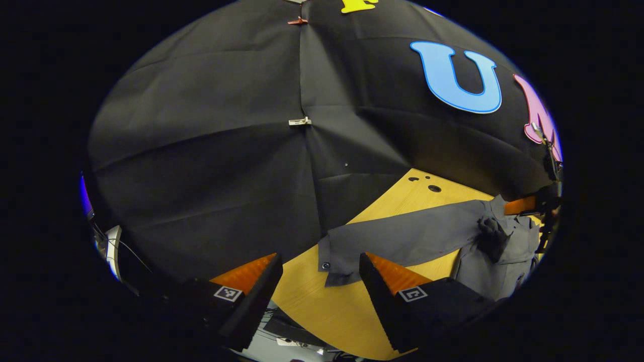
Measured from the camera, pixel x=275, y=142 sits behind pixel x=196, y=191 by 0.130 meters.
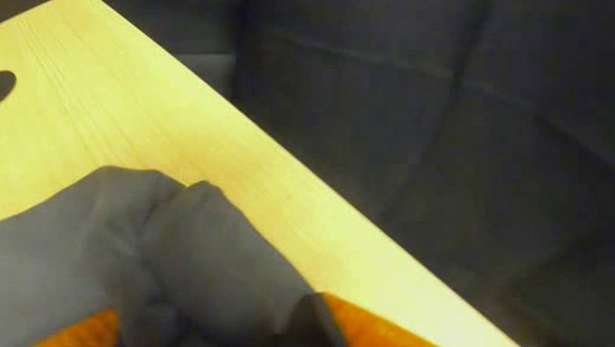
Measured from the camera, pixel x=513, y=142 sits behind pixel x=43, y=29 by 0.163 meters.
